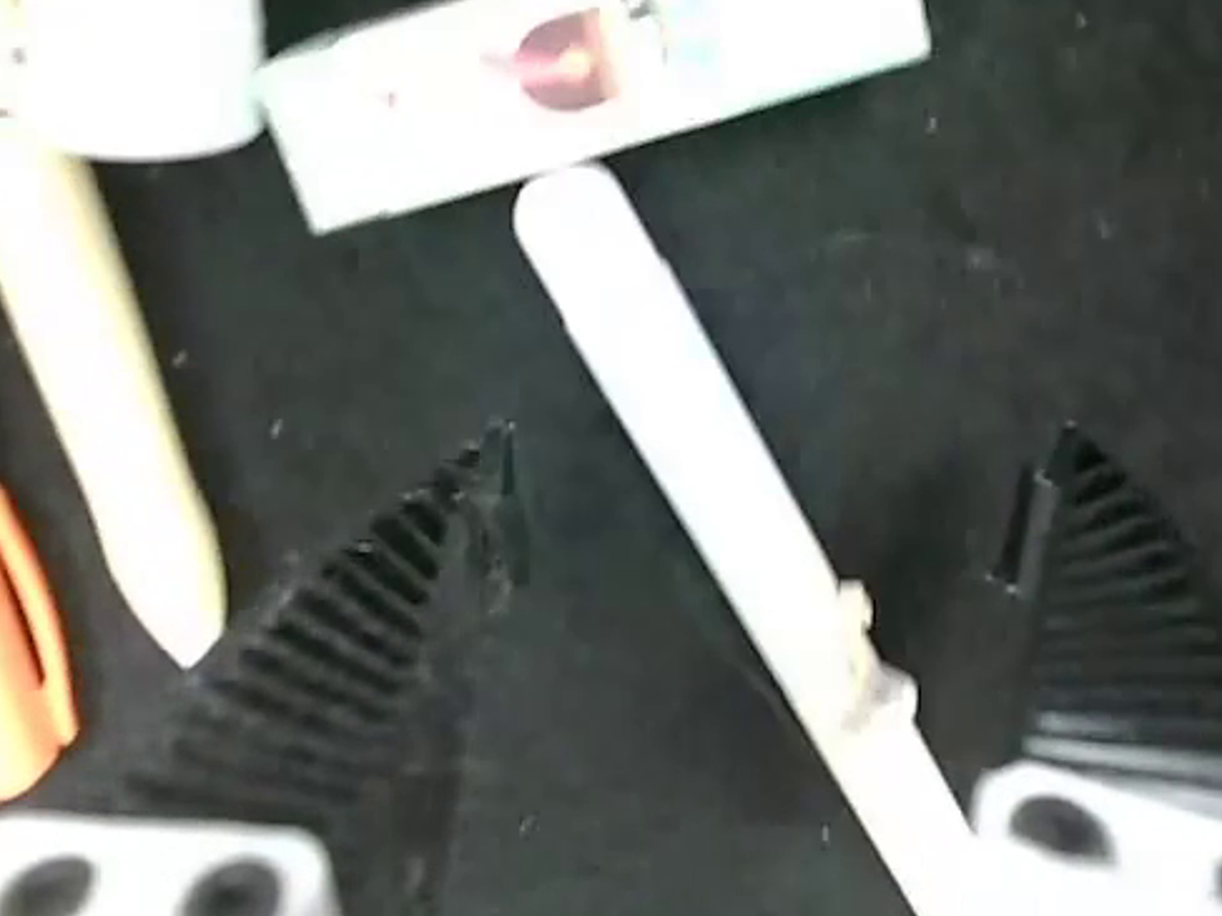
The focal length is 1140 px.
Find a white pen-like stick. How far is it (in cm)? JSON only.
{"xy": [631, 322], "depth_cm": 12.2}
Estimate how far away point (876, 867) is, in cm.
16.6
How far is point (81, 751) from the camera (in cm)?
14.7
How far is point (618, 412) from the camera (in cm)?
13.1
